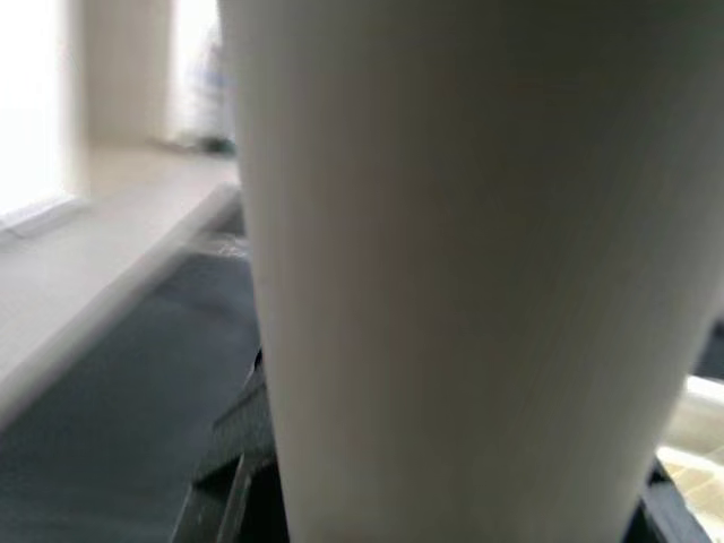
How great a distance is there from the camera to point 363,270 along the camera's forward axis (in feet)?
0.167

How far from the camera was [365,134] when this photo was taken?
0.152 feet

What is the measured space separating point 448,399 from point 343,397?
0.013 metres

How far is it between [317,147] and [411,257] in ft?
0.051

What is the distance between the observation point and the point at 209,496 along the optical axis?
0.213ft

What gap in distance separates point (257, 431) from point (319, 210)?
1.49 inches

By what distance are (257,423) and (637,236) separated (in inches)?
2.26

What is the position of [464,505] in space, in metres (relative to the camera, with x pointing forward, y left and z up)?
(0.058, -0.013, -0.030)

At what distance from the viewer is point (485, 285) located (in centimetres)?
4.9

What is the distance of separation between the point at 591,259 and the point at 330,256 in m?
0.028

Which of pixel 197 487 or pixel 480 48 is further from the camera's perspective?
pixel 197 487

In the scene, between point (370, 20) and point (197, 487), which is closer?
point (370, 20)

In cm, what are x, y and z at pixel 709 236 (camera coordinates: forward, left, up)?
(4.9, -3.8, 0.3)

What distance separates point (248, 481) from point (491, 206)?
5.1cm

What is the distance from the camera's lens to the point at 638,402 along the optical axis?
55 mm

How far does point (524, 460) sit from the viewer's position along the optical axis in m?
0.056

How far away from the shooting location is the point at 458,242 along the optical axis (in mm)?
48

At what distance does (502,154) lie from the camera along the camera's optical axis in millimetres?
45

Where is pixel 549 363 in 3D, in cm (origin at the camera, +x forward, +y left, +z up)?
(5.1, -2.1, -1.1)

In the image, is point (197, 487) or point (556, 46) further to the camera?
point (197, 487)

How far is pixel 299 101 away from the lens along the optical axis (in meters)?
0.048
